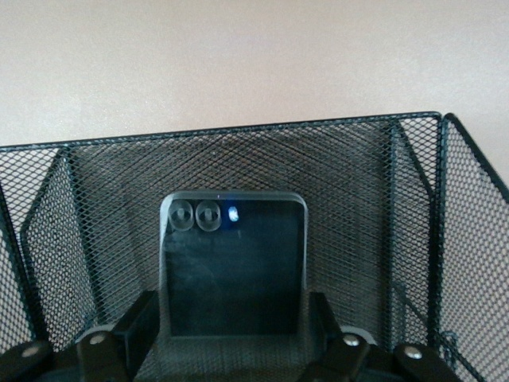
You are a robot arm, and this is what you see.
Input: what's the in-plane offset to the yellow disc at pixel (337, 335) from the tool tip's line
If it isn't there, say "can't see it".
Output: can't see it
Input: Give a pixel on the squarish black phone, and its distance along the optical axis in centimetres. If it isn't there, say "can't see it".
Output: (232, 270), 15.5 cm
